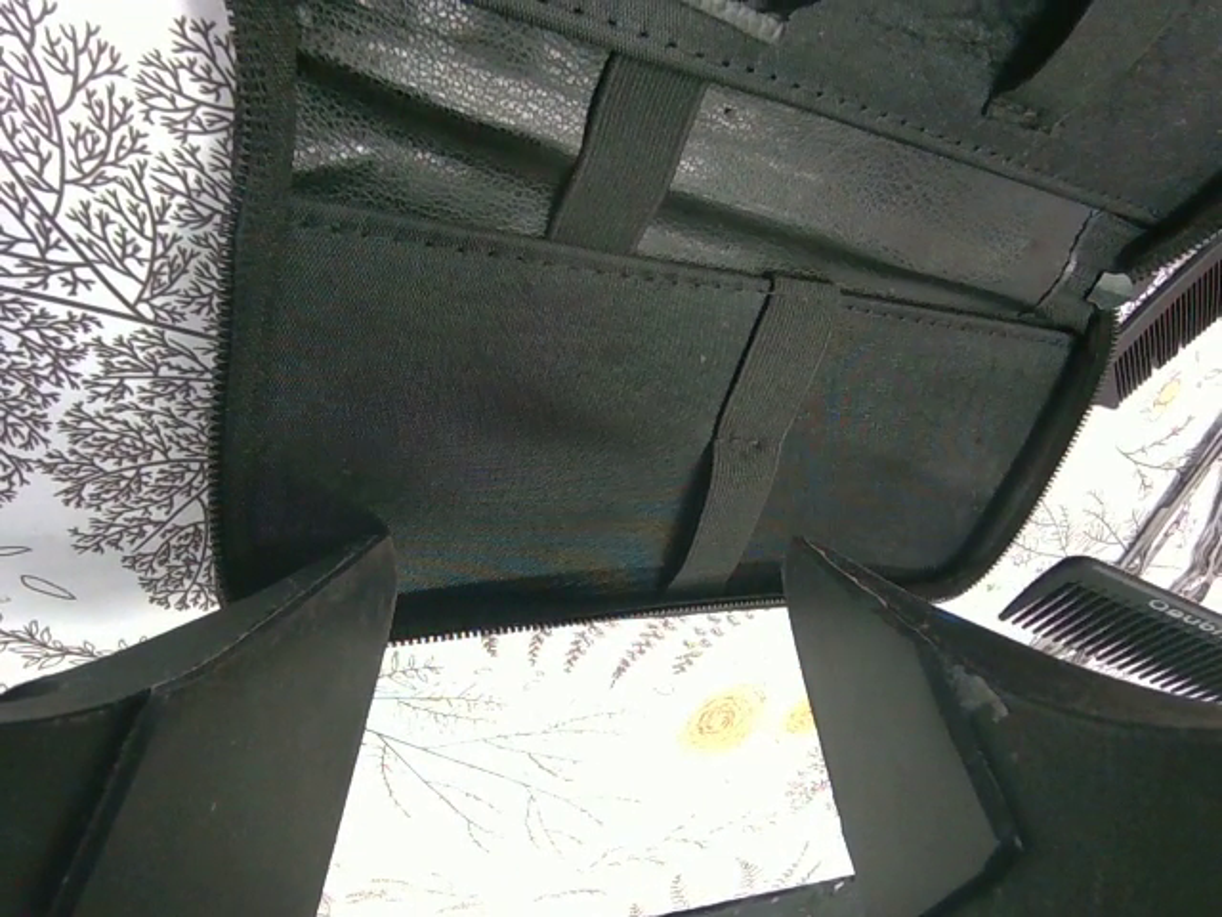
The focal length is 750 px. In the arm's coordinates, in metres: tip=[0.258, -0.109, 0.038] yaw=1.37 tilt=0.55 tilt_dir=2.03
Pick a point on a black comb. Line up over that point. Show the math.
Black comb: pixel (1177, 314)
Spot straight below the gripper: (556, 511)
Error right in the picture ≈ 0.210 m
Error up in the picture ≈ 0.013 m
Picture right, in the arm's axes = (cos(yaw), sin(yaw)) = (cos(1.37), sin(1.37)) = (0.199, 0.980)
Picture up, in the arm's axes = (-sin(yaw), cos(yaw)) = (-0.980, 0.199)
Move = error right × picture right + error up × picture up = 0.210 × (0.199, 0.980) + 0.013 × (-0.980, 0.199) = (0.029, 0.208) m
New position = tip + move = (0.258, -0.109) + (0.029, 0.208) = (0.287, 0.099) m
Length of the move = √(0.029² + 0.208²) = 0.210 m
Lined up already (within 0.02 m)? 0.210 ≥ 0.02, so no
